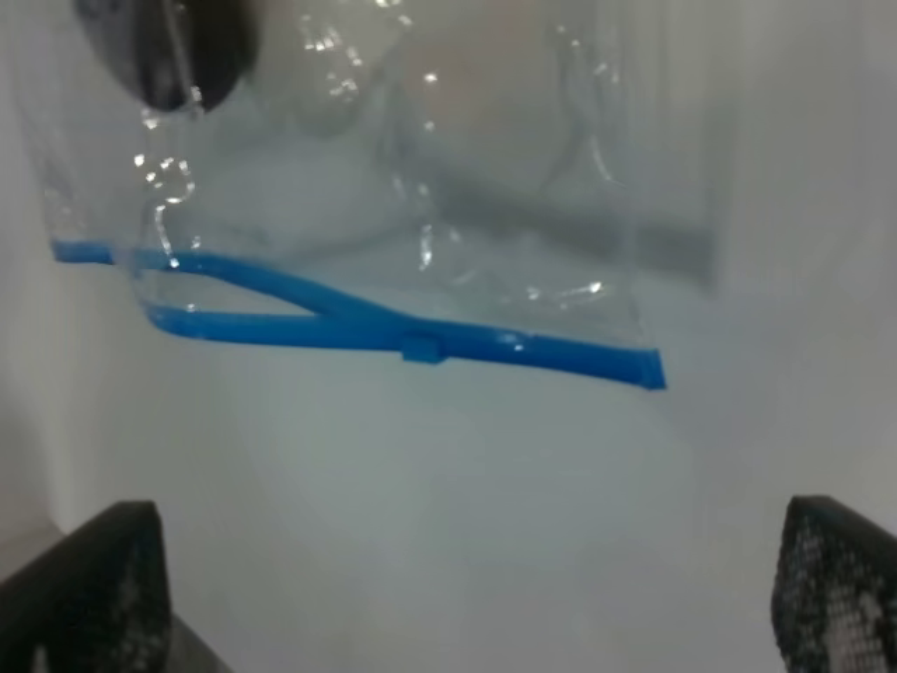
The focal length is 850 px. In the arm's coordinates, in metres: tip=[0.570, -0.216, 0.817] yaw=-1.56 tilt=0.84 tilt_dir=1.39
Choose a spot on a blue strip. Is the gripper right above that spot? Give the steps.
Blue strip: pixel (502, 347)
Spot straight below the gripper: (763, 411)
Error right in the image ≈ -0.074 m
Error up in the image ≈ -0.001 m
Image right, in the arm's axes = (cos(yaw), sin(yaw)) = (cos(-1.56), sin(-1.56)) = (0.011, -1.000)
Image up, in the arm's axes = (-sin(yaw), cos(yaw)) = (1.000, 0.011)
Move = error right × image right + error up × image up = -0.074 × (0.011, -1.000) + (-0.001) × (1.000, 0.011) = (-0.002, 0.074) m
Goal = tip + move = (0.570, -0.216) + (-0.002, 0.074) = (0.568, -0.142) m
Length of the move = √((-0.002)² + 0.074²) = 0.074 m
Lined up (within 0.02 m)? 0.074 ≥ 0.02, so no
